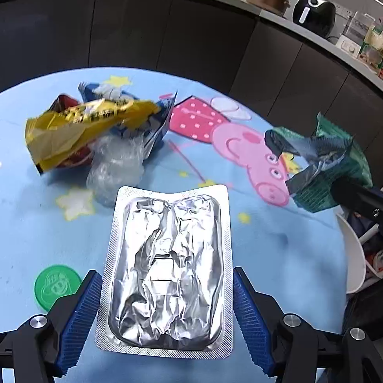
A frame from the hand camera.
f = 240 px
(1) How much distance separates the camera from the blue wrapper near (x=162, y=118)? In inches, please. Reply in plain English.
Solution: About 9 inches.
